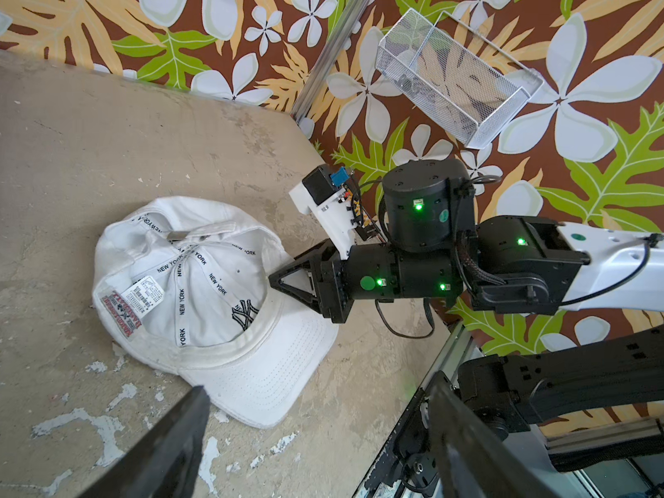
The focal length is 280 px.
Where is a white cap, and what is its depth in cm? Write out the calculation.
Pixel: (224, 333)
Opposite edges: (105, 229), (315, 367)
Apparent size = √((315 - 105)² + (367 - 229)²) = 251 px
True size ≈ 28.5 cm
Distance = focal length · true size / apparent size = 280 · 28.5 / 251 = 31.8 cm
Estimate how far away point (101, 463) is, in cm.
22.7
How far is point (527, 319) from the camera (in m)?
0.608
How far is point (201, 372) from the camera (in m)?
0.295
